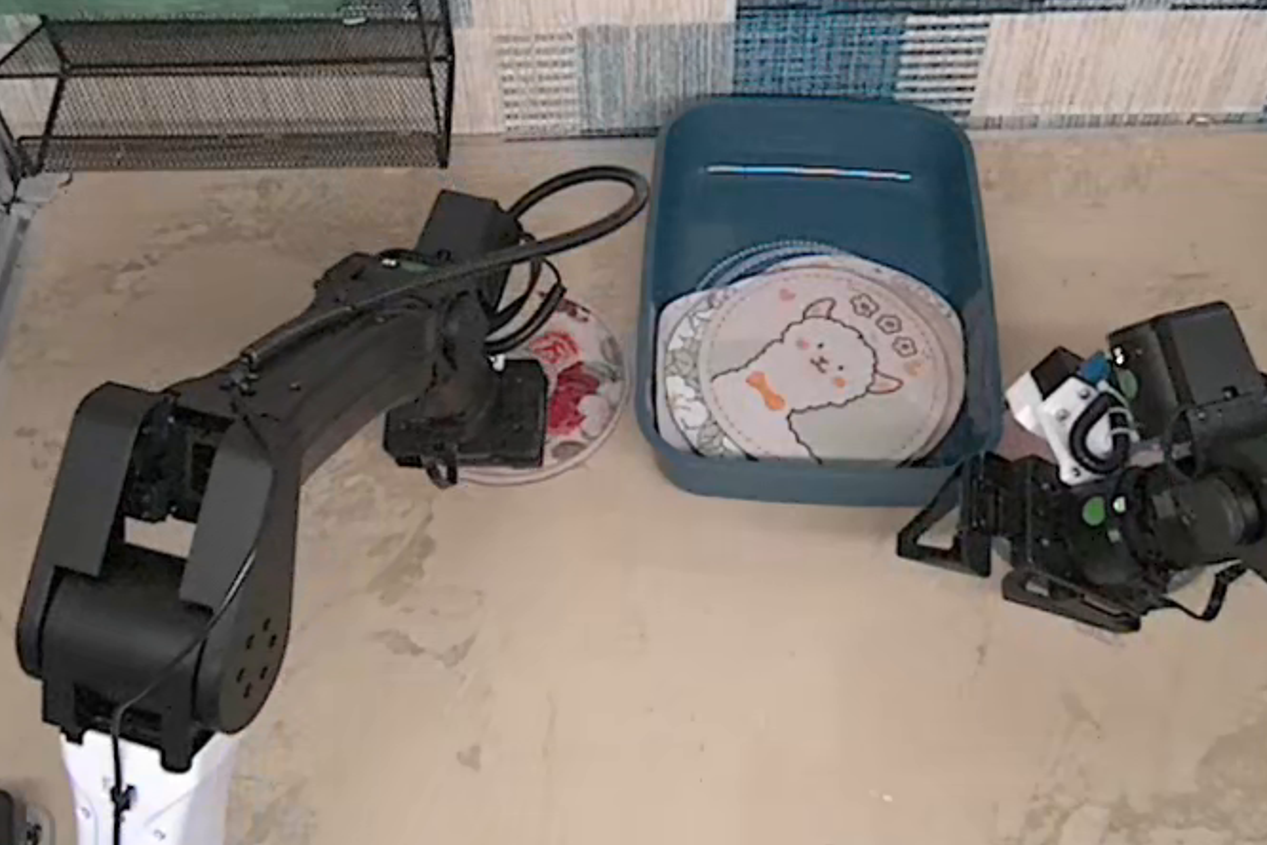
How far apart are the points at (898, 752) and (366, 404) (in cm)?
42.9
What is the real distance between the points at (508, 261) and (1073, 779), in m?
0.47
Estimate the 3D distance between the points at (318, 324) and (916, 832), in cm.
48.1
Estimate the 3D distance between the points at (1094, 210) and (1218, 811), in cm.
49.5
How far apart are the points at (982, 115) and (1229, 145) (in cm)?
21.4
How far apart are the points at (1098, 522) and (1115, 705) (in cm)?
22.5
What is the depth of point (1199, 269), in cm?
114.3
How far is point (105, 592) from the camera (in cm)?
57.2
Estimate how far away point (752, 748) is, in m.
0.91
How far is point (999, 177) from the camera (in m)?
1.21
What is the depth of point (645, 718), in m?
0.92
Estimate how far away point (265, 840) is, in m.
0.87
